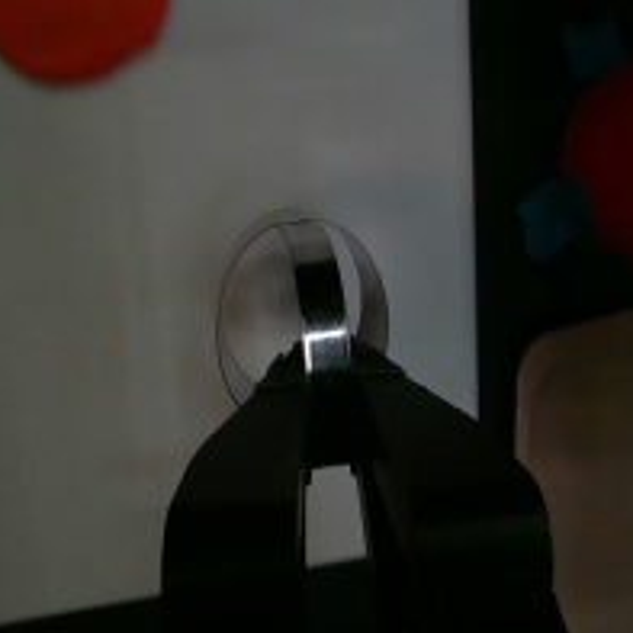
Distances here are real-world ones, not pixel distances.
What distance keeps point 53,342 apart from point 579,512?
256 millimetres

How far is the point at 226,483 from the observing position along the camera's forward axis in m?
0.078

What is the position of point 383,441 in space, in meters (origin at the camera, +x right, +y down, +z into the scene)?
(0.012, 0.017, 0.091)

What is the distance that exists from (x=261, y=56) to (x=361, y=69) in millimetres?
43

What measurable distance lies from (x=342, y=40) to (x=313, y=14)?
0.58 inches

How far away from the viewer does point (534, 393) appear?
241mm

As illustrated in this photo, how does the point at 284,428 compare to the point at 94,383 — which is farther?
the point at 94,383

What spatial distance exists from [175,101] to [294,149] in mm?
53

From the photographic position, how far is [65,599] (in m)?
0.231

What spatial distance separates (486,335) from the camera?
9.37 inches

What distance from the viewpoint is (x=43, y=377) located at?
0.217 metres

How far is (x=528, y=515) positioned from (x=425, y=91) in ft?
0.588

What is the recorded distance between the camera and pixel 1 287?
0.692 feet

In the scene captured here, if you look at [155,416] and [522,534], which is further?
[155,416]

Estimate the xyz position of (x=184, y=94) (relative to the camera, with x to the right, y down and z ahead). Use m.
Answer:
(-0.056, -0.070, 0.209)

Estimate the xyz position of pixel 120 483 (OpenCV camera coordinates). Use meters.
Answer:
(-0.090, 0.057, 0.227)

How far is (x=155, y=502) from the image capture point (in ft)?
0.757

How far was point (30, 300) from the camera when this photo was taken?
0.213 metres

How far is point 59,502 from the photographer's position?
225 millimetres

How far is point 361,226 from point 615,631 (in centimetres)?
20.4

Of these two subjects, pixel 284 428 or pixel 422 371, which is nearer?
pixel 284 428
